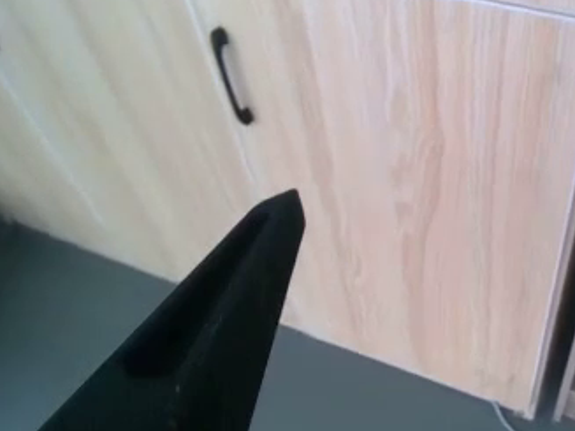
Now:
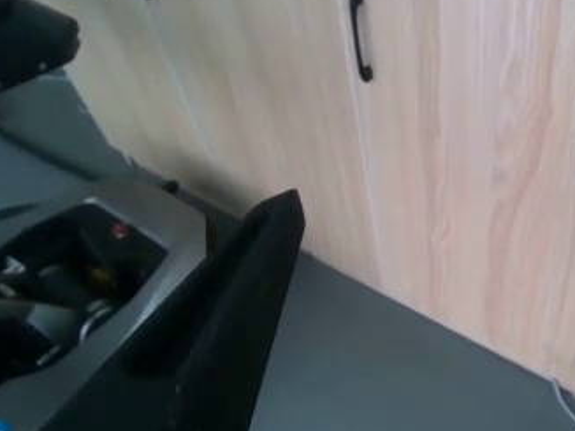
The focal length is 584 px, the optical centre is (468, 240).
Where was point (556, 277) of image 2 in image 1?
[477, 303]
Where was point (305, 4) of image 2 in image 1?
[167, 47]
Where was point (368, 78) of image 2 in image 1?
[248, 121]
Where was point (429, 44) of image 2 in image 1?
[306, 82]
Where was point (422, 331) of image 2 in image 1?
[353, 367]
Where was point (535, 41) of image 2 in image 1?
[415, 71]
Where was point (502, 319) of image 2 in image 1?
[430, 349]
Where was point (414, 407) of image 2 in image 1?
out of view
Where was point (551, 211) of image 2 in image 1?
[460, 240]
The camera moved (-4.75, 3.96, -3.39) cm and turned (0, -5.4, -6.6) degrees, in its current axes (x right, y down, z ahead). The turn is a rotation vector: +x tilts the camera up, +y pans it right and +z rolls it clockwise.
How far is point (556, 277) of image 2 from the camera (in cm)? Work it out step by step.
Match in image 1: (477, 303)
Lens distortion: small
Corrected for the turn = (477, 303) rotated by (0, 5.4, 6.6) degrees = (525, 307)
Disparity in x = 525 - 556 = -31 px
Pixels from centre = 525 - 468 = 57 px
Depth = (focal length × move right - pixels from centre × move ahead) / disparity = (584 × (-4.75) - 57 × (-3.39)) / (-31) = (-2774 - (-193.23)) / (-31) = -2580.77 / (-31) = 83.3 cm
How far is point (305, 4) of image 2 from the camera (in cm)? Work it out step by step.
Match in image 1: (167, 47)
Lens distortion: small
Corrected for the turn = (167, 47) rotated by (0, 5.4, 6.6) degrees = (256, 26)
Disparity in x = 256 - 305 = -49 px
Pixels from centre = 256 - 468 = -212 px
Depth = (focal length × move right - pixels from centre × move ahead) / disparity = (584 × (-4.75) - (-212) × (-3.39)) / (-49) = (-2774 - 718.68) / (-49) = -3492.68 / (-49) = 71.3 cm
